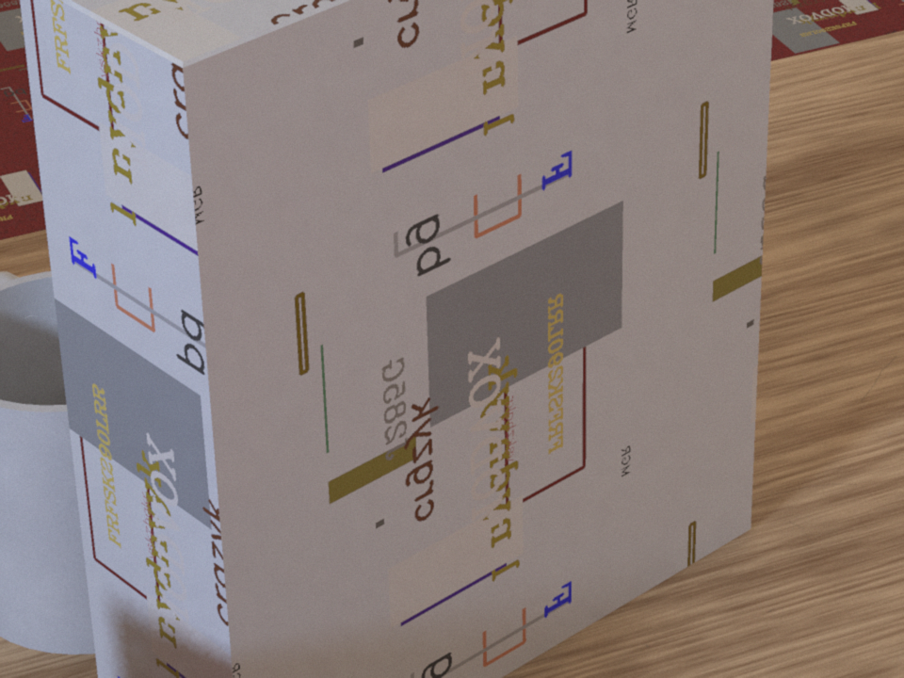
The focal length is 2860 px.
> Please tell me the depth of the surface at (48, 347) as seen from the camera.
0.78 m
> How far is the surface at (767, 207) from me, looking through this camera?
0.94 m
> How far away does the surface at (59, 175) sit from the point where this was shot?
0.64 m
